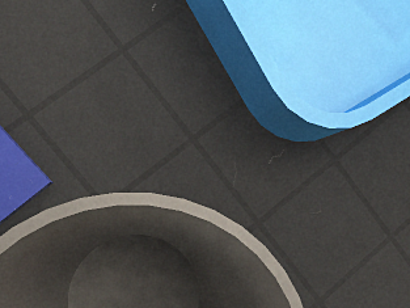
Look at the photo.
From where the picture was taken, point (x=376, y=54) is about 246 millimeters away.
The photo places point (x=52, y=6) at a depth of 231 millimeters.
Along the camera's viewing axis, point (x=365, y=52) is 246 millimeters out.
